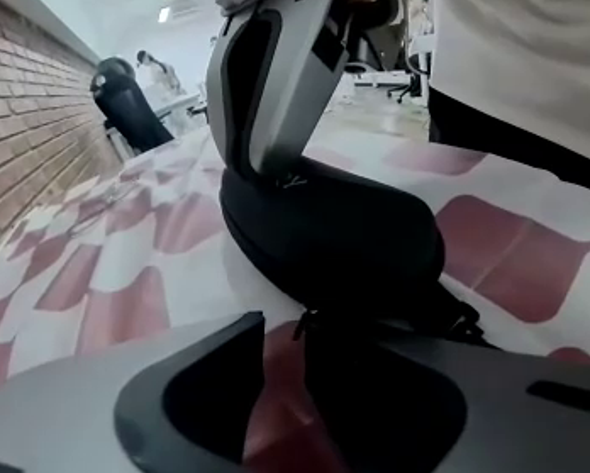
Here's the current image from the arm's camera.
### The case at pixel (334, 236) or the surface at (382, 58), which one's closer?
the case at pixel (334, 236)

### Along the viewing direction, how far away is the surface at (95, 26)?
181.2 centimetres

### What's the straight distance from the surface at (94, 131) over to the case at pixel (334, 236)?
188.0 centimetres

